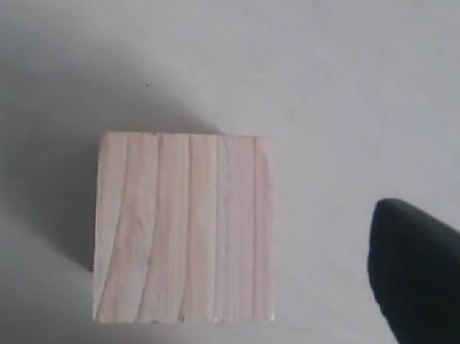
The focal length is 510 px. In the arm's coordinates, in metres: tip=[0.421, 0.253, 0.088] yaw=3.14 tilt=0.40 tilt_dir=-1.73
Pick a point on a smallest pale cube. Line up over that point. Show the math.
Smallest pale cube: pixel (182, 252)
Spot straight below the gripper: (153, 208)
Gap right in the picture ≈ 0.010 m
Gap up in the picture ≈ -0.014 m
Picture right, in the arm's axes = (cos(yaw), sin(yaw)) = (cos(3.14), sin(3.14)) = (-1.000, 0.002)
Picture up, in the arm's axes = (-sin(yaw), cos(yaw)) = (-0.002, -1.000)
Move = gap right × picture right + gap up × picture up = 0.010 × (-1.000, 0.002) + (-0.014) × (-0.002, -1.000) = (-0.010, 0.014) m
Goal = tip + move = (0.421, 0.253) + (-0.010, 0.014) = (0.411, 0.267) m
Length of the move = √((-0.010)² + 0.014²) = 0.017 m
Lined up before moving (within 0.02 m)? 0.017 < 0.02, so yes
